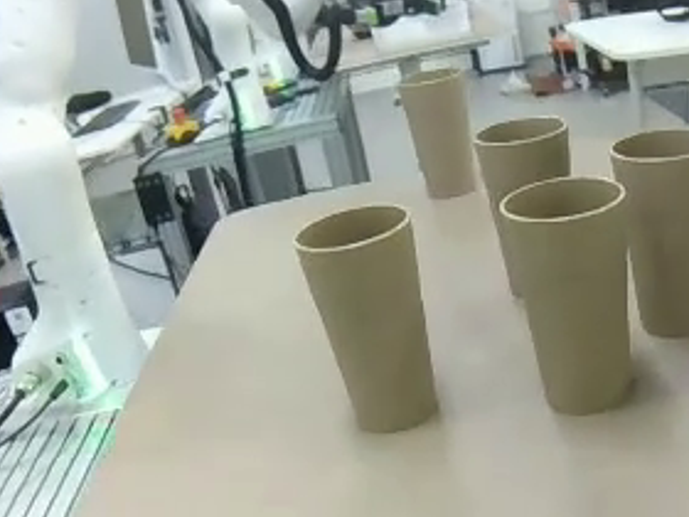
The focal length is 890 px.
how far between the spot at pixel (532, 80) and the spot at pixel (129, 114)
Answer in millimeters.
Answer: Somewhere around 3007 mm.
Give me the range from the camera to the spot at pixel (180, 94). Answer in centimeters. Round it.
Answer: That's 347 cm.
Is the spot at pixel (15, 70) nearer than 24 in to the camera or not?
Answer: No
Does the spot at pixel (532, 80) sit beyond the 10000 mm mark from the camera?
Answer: No
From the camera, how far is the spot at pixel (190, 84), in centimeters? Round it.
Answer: Depth: 367 cm.
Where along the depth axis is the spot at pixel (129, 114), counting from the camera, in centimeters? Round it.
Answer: Approximately 333 cm.
